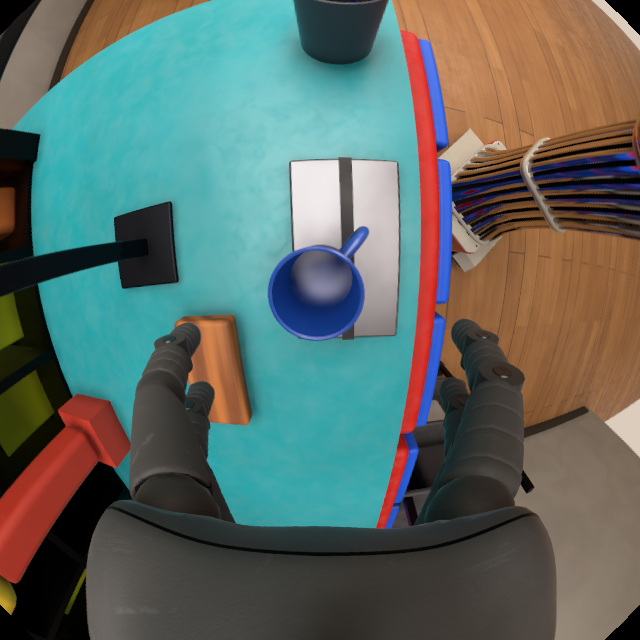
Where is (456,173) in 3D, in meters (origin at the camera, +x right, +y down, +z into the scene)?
(0.528, -0.567, 0.790)

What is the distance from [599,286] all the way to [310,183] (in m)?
2.370

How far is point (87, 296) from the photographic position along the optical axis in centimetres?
34.3

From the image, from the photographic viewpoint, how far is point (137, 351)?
1.233ft

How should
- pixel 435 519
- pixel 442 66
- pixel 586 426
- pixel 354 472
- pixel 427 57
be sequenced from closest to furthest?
pixel 435 519 → pixel 427 57 → pixel 354 472 → pixel 442 66 → pixel 586 426

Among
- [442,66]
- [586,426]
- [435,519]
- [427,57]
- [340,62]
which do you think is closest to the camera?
[435,519]

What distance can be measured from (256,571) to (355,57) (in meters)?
0.434

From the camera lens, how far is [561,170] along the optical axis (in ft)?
1.152

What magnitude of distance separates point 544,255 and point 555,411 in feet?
4.856

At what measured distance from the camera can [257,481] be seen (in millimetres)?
475

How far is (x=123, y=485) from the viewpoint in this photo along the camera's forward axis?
0.533 metres

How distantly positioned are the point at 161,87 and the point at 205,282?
0.342 m

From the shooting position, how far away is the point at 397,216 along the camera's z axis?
29.9 centimetres

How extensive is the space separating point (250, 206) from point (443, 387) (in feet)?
0.982

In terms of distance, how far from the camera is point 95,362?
1.275 ft

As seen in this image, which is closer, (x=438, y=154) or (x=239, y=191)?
(x=239, y=191)

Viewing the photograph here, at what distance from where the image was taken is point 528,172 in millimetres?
452

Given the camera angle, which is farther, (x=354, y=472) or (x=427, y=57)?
(x=354, y=472)

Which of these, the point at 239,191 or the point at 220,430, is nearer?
the point at 239,191

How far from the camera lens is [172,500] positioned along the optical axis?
0.033 m

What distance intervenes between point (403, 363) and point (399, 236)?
0.614ft

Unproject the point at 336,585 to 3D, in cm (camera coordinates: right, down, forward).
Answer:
(0.2, 3.0, 1.8)

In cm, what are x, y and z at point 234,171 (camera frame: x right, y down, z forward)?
(-11.2, -19.5, 28.8)
